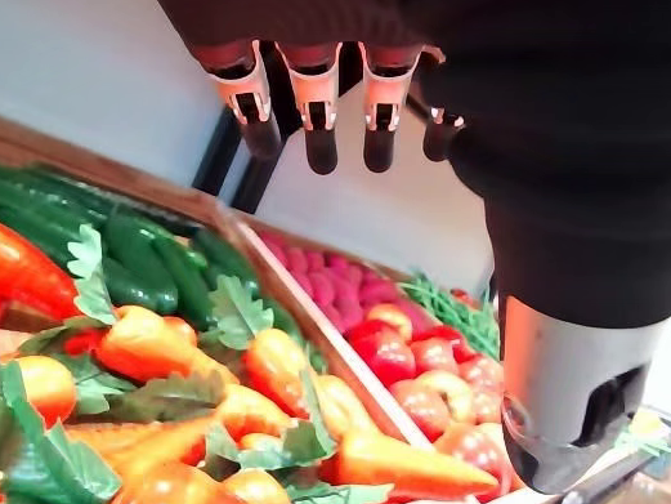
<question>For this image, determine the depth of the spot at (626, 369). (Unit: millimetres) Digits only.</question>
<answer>70</answer>
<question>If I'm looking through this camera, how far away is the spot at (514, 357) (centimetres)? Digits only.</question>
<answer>8.3</answer>
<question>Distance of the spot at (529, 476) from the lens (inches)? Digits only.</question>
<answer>3.9</answer>
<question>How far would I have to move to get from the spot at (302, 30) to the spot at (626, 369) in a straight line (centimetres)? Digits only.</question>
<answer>9.3</answer>
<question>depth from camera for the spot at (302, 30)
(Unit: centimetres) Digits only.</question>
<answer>8.1</answer>
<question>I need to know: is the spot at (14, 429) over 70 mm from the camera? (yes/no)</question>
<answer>yes</answer>
